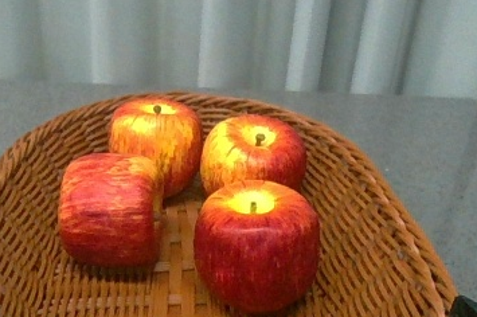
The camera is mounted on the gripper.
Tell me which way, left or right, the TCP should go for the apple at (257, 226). Right
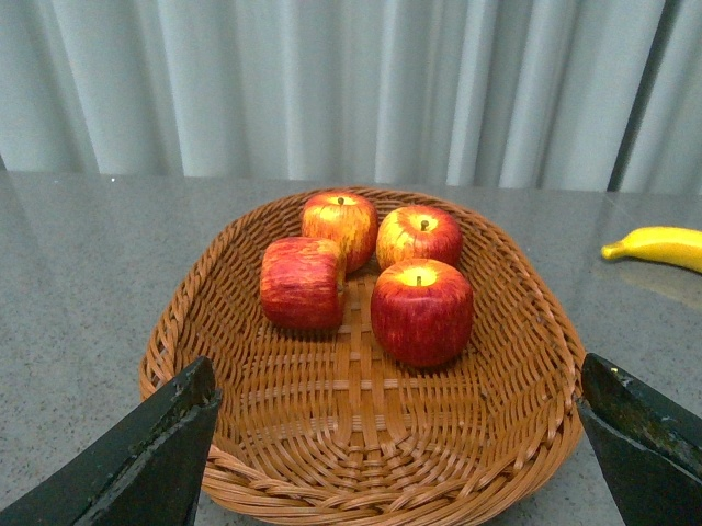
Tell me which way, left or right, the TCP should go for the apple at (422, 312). Right
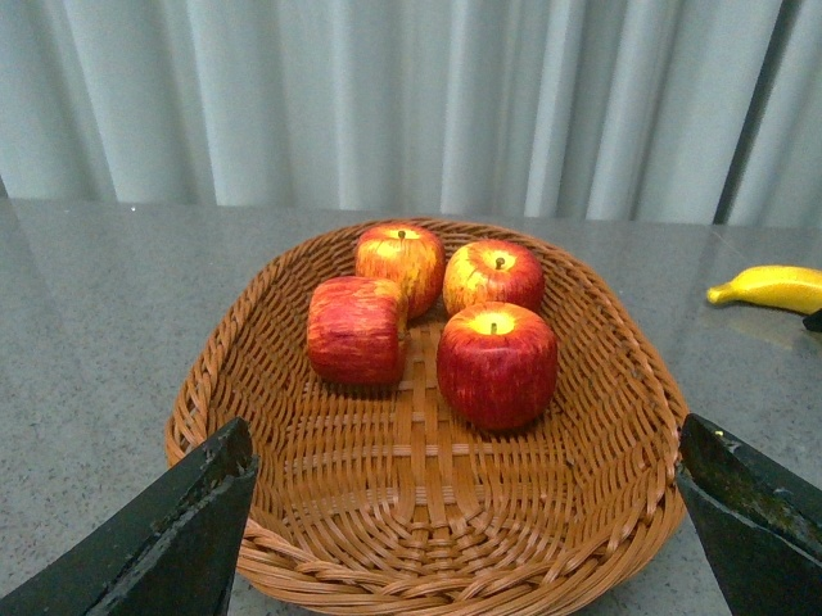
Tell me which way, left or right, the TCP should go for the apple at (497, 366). Right
